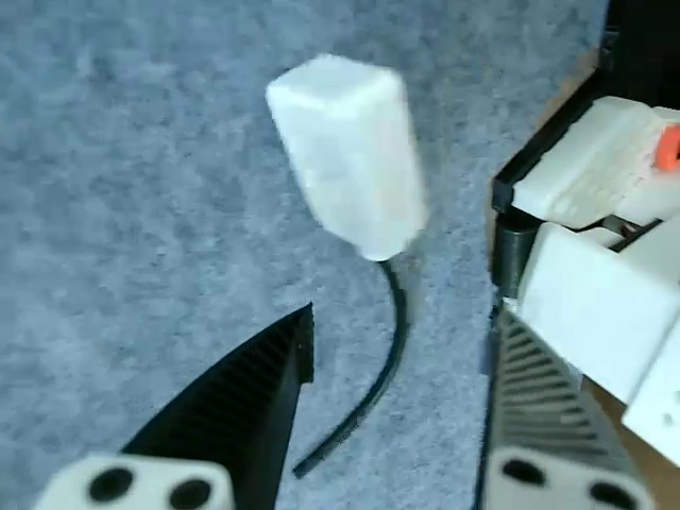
Range to pixel (272, 402)?
Answer:
9.8 centimeters
At what distance from the camera does pixel (122, 376) appear?
Answer:
14.1 centimeters
What is the true 3D distance from pixel (37, 408) to pixel (272, 402)?
Answer:
8.0 centimeters
